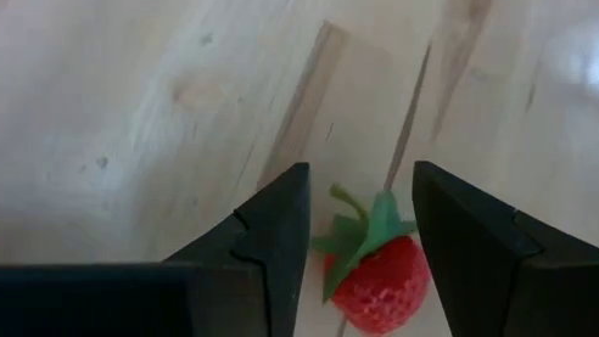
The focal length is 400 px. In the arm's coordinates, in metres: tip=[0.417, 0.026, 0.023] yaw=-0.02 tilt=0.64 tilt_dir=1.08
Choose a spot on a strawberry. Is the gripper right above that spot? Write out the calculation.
Strawberry: at (380, 275)
Where the gripper would land: (333, 186)
Offset right in the picture ≈ 0.007 m
Offset up in the picture ≈ -0.026 m
Picture right, in the arm's axes = (cos(yaw), sin(yaw)) = (cos(-0.02), sin(-0.02)) = (1.000, -0.020)
Picture up, in the arm's axes = (-sin(yaw), cos(yaw)) = (0.020, 1.000)
Move = offset right × picture right + offset up × picture up = 0.007 × (1.000, -0.020) + (-0.026) × (0.020, 1.000) = (0.006, -0.026) m
Target = tip + move = (0.417, 0.026) + (0.006, -0.026) = (0.423, 0.000) m
Length of the move = √(0.006² + (-0.026)²) = 0.027 m
Lined up (within 0.02 m)? 0.027 ≥ 0.02, so no
